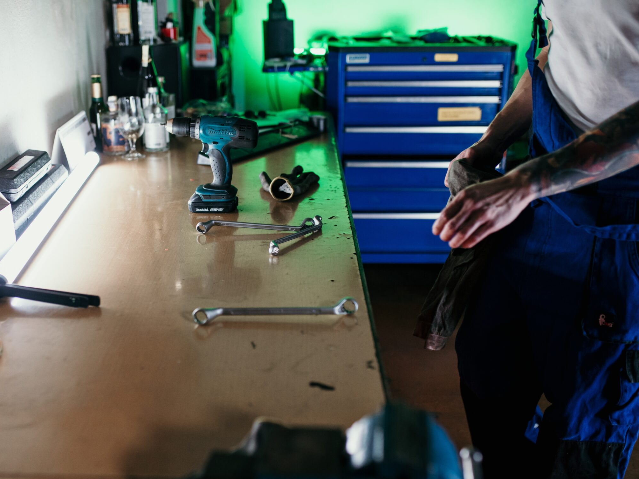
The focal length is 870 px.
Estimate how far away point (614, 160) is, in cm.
147.5
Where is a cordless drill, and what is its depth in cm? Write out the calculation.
Position in the image: (218, 156)
Edge pixels: (215, 116), (216, 212)
Size in pixels = sqrt((216 - 215)^2 + (212 - 116)^2) = 96 px
True size ≈ 22.0 cm
Distance = focal length * true size / size in pixels = 870 * 22.0 / 96 = 199.4 cm
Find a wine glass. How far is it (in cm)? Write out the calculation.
Position in the image: (131, 124)
Edge pixels: (129, 96), (134, 159)
Size in pixels = sqrt((134 - 129)^2 + (159 - 96)^2) = 63 px
True size ≈ 18.1 cm
Distance = focal length * true size / size in pixels = 870 * 18.1 / 63 = 250.0 cm
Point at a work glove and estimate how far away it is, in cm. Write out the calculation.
Position in the image: (288, 183)
Edge pixels: (263, 188), (318, 178)
Size in pixels = sqrt((318 - 263)^2 + (188 - 178)^2) = 56 px
True size ≈ 13.4 cm
Distance = focal length * true size / size in pixels = 870 * 13.4 / 56 = 208.2 cm
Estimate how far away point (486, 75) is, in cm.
299.8
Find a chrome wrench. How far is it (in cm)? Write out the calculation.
Position in the image: (216, 312)
Edge pixels: (192, 316), (358, 306)
Size in pixels = sqrt((358 - 192)^2 + (316 - 306)^2) = 166 px
True size ≈ 29.3 cm
Distance = focal length * true size / size in pixels = 870 * 29.3 / 166 = 153.6 cm
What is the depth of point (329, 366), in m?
1.399
